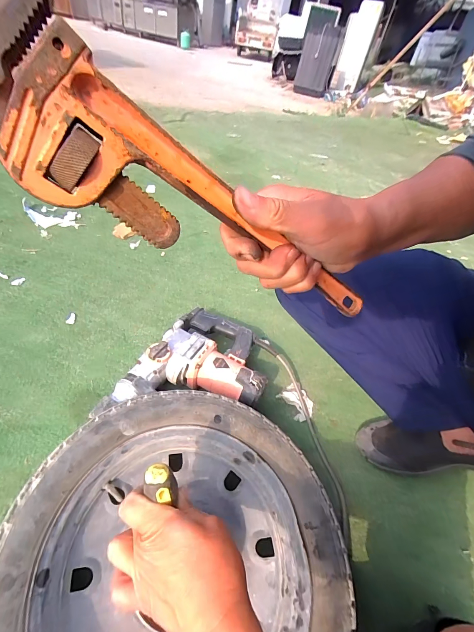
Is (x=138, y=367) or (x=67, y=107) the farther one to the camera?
(x=138, y=367)

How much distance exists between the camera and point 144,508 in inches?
11.18

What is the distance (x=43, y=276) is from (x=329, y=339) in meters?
0.789

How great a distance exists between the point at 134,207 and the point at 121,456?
0.370m

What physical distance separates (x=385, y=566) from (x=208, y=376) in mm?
399

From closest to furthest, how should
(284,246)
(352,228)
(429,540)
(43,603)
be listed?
(352,228) < (284,246) < (43,603) < (429,540)

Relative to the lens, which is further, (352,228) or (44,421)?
(44,421)

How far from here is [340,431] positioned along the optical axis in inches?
24.52

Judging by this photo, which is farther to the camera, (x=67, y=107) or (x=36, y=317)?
(x=36, y=317)

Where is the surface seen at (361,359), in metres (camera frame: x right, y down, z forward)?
(0.208, 0.073, 0.516)

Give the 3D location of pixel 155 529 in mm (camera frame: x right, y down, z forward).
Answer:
(-77, 196, 272)

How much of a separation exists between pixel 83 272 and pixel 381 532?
2.967 feet

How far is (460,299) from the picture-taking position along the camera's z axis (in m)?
0.457

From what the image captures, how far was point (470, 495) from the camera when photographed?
1.853 ft

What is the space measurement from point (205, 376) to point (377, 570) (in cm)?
39.7

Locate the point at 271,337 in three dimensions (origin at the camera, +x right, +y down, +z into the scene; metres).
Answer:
(0.085, 0.056, 0.777)

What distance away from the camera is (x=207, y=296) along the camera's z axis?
84.8 centimetres

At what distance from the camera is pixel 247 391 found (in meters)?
0.560

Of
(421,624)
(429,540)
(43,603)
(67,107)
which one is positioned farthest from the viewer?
(429,540)

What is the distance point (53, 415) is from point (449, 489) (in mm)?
742

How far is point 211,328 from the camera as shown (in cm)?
70.4

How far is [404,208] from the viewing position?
10.26 inches

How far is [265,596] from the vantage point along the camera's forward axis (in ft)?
1.305
